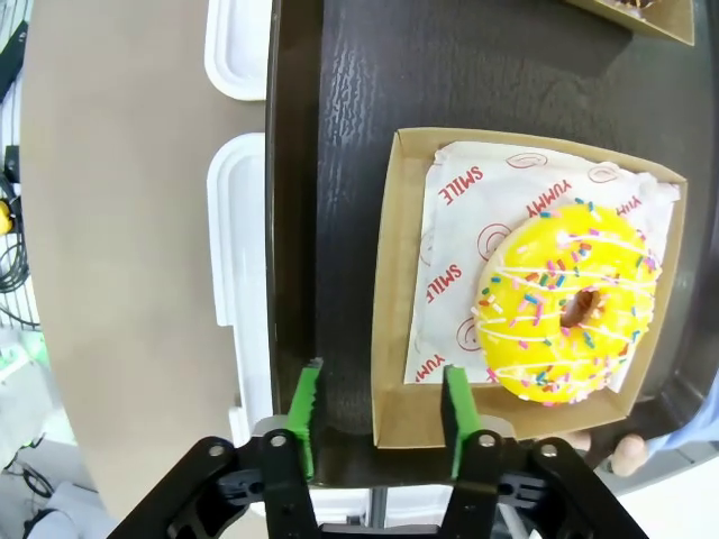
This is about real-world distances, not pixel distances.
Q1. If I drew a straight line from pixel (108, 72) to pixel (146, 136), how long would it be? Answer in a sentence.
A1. They're about 8.8 centimeters apart.

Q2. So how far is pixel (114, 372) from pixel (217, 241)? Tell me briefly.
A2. Best guess: 22.6 centimeters.

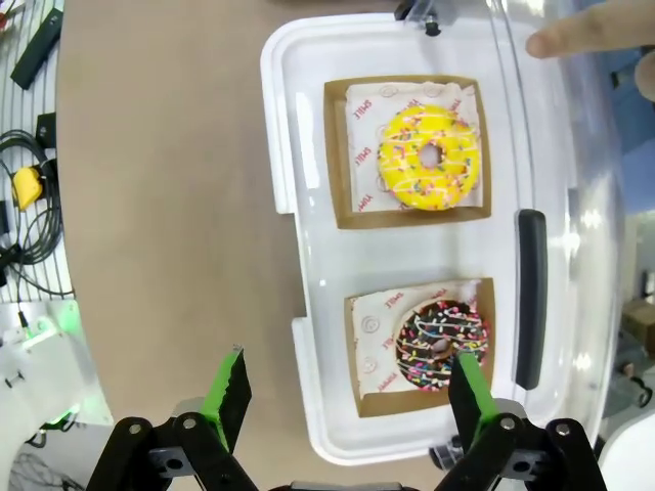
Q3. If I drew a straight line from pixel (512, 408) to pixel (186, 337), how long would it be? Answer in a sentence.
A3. They're about 33.8 centimeters apart.

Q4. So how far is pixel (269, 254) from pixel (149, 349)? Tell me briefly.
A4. Best guess: 17.7 centimeters.

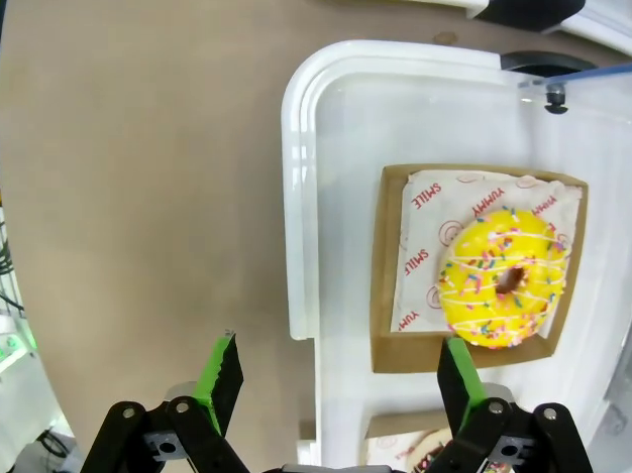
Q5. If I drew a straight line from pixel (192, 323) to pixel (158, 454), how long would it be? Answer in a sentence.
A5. They're about 16.3 centimeters apart.

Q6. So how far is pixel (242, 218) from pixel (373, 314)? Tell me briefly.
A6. Best guess: 10.3 centimeters.

